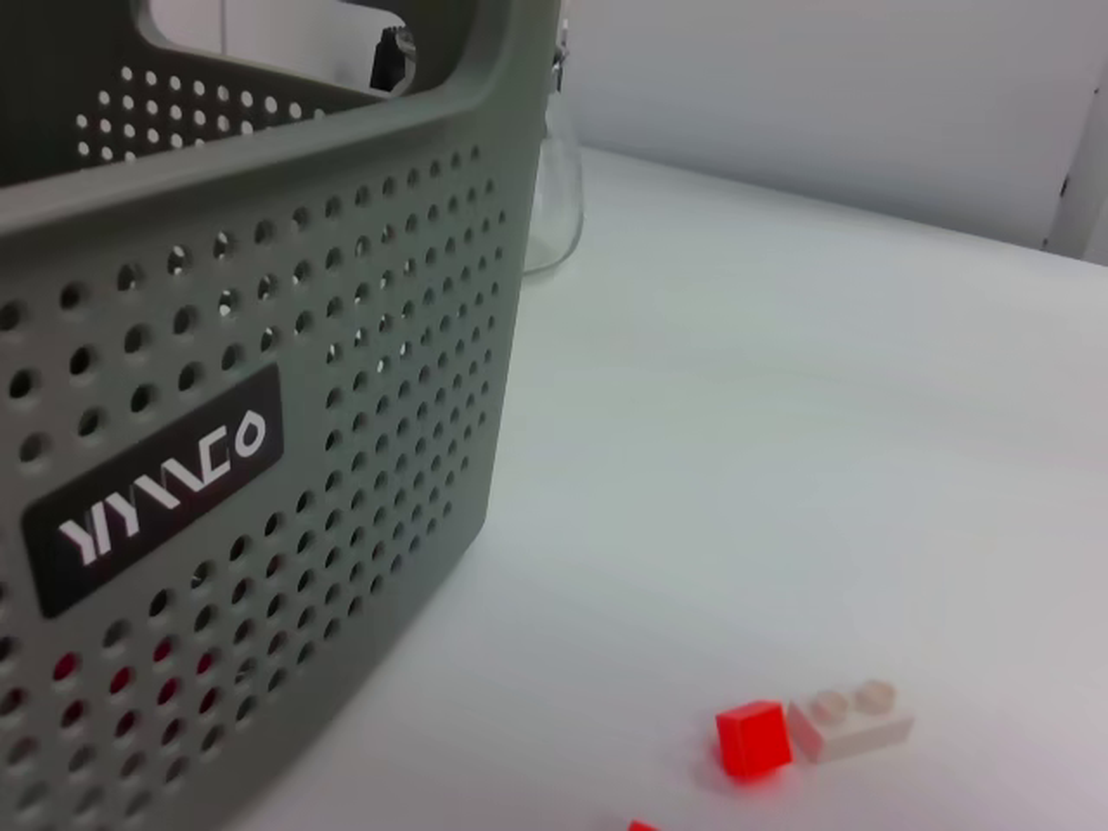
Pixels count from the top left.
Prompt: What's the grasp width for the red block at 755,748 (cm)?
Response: It's about 1.8 cm across.

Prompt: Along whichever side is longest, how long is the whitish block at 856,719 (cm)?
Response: Looks like 3.4 cm.

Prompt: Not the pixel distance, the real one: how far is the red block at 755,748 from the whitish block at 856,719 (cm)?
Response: Somewhere around 3.3 cm.

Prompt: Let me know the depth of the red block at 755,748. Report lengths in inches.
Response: Roughly 10.8 in.

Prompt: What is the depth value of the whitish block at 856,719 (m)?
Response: Maybe 0.289 m.

